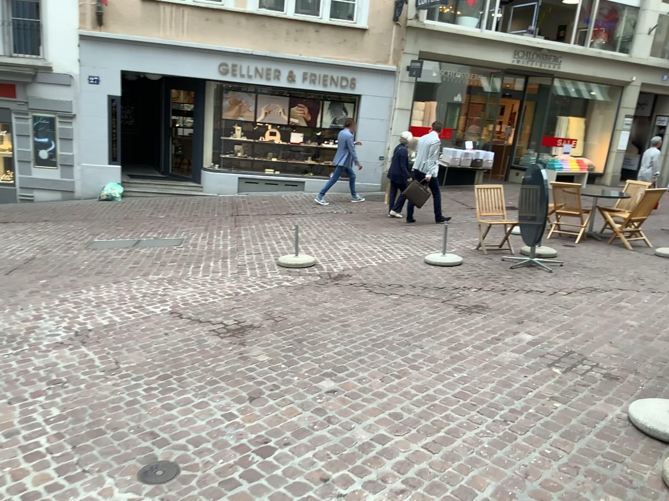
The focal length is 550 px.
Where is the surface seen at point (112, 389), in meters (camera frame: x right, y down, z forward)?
(-1.31, 0.84, 3.36)

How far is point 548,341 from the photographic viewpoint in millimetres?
4234

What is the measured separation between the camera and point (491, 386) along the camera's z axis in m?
3.44

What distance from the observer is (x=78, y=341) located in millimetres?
4156

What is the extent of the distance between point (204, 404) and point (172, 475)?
27.0 inches

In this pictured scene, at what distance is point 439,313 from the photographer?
489cm

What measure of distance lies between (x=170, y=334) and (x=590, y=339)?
3279mm

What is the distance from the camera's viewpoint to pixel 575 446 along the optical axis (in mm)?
2777

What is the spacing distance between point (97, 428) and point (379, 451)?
57.8 inches

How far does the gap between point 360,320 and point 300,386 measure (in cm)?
134

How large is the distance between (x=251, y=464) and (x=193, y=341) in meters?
1.75

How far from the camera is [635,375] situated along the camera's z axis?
365 centimetres

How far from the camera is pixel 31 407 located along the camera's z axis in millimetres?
3094

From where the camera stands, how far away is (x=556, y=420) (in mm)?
3033

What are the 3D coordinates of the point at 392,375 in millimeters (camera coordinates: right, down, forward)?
(405, 806, 3570)

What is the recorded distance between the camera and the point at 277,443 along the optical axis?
2.76 m

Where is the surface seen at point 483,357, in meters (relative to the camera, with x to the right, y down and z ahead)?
(1.09, 0.75, 3.90)
